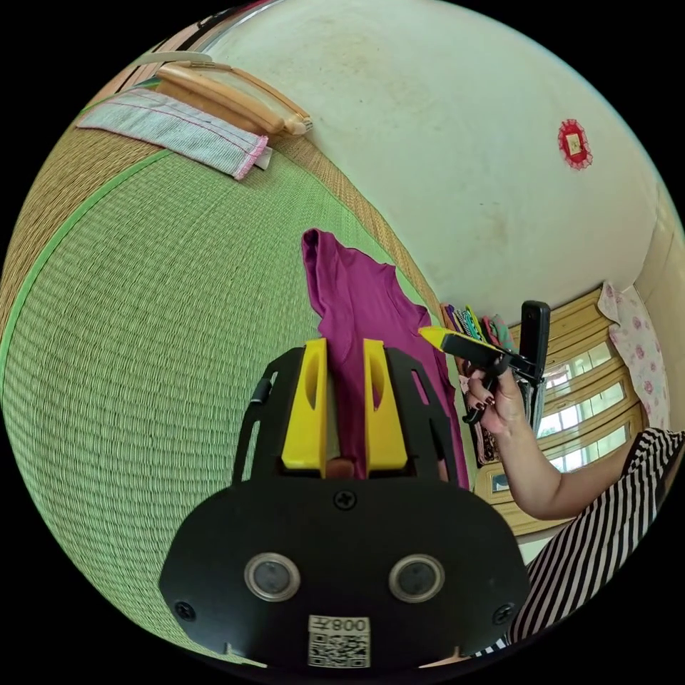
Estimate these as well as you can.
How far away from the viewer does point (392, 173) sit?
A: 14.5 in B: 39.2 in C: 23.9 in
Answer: C
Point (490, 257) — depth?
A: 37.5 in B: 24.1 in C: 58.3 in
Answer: A
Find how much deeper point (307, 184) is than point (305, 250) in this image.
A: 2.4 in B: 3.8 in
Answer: B
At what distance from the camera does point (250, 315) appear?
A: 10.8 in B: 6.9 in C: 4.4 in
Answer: B
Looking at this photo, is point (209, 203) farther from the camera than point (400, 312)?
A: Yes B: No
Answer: B
